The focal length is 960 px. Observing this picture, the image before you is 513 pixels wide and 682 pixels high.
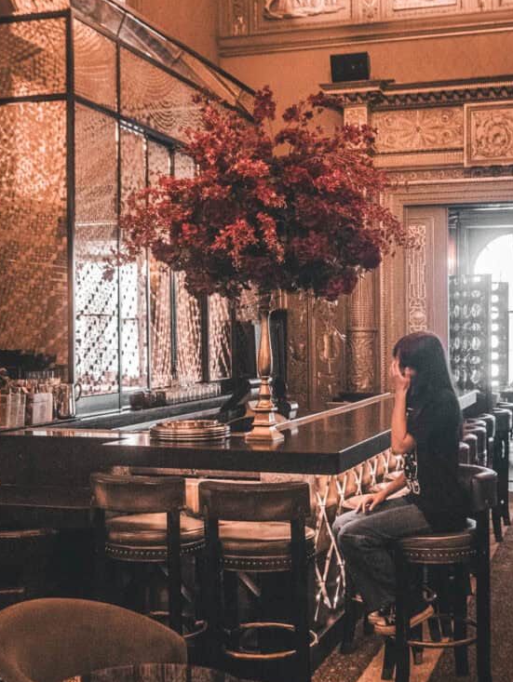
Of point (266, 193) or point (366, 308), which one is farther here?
point (366, 308)

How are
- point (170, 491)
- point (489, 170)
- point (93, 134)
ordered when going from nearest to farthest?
point (170, 491) → point (93, 134) → point (489, 170)

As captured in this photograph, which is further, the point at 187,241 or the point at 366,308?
the point at 366,308

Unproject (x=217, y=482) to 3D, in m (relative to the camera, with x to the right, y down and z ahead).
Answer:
(-0.15, 0.55, 3.72)

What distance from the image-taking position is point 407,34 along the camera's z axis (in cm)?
1080

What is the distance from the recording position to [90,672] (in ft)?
7.99

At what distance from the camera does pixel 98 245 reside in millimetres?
6976

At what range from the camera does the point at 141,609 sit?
4.29 m

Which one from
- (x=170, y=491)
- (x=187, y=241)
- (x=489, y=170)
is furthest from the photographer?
(x=489, y=170)

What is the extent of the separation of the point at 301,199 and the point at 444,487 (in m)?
1.43

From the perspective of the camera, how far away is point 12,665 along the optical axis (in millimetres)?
2434

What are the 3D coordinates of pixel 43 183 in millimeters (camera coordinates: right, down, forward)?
(-1460, -1077, 6620)

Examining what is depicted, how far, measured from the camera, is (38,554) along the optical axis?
4.08 metres

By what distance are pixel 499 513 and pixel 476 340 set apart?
430 centimetres

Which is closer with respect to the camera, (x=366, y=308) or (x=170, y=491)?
(x=170, y=491)

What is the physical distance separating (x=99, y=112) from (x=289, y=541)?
4318mm

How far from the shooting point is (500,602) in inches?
211

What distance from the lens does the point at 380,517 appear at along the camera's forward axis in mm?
4030

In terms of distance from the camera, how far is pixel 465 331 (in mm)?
11452

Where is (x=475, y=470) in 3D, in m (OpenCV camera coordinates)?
(0.96, 0.57, 4.21)

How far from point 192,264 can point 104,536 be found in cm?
135

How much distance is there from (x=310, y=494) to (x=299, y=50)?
26.4 ft

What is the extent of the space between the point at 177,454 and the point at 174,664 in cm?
178
